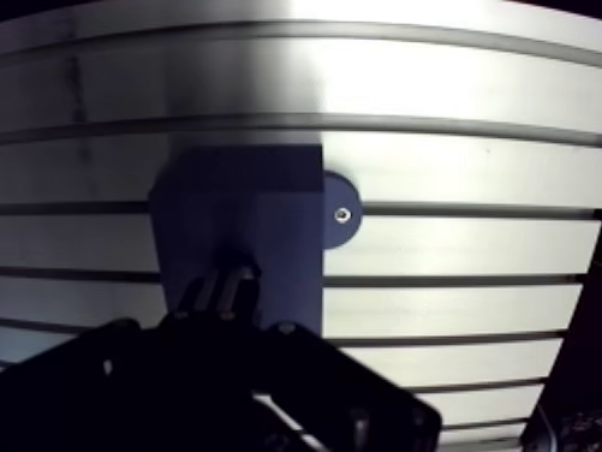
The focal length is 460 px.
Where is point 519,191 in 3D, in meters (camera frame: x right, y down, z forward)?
(0.131, -0.021, 0.254)

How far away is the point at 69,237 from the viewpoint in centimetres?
27.7

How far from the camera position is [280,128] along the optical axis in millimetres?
247

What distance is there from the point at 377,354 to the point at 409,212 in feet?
0.35

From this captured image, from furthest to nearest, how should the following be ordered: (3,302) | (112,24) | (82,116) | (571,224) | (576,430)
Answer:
(576,430) > (3,302) > (571,224) > (82,116) > (112,24)

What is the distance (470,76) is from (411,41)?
0.122 ft

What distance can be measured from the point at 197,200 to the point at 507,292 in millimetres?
214

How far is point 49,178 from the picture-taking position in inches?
10.18

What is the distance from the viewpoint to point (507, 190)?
25.4cm

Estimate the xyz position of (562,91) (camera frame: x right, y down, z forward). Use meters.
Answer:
(0.150, -0.078, 0.226)

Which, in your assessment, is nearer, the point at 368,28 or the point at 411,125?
the point at 368,28

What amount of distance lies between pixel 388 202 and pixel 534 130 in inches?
3.92

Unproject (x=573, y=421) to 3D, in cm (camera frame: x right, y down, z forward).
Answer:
(120.5, 85.8, 164.0)

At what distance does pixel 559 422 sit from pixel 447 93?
2.02 metres

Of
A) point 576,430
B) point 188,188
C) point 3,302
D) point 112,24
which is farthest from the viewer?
point 576,430

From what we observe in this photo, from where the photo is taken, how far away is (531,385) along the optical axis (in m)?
0.33

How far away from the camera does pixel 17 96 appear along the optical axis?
23.5 cm

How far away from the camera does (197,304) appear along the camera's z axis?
0.487 ft

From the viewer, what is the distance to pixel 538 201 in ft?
0.84

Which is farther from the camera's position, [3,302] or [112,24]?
[3,302]

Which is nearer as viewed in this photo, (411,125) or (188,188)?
(188,188)

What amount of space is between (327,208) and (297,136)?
0.04 m

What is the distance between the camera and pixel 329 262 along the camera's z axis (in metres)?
0.28
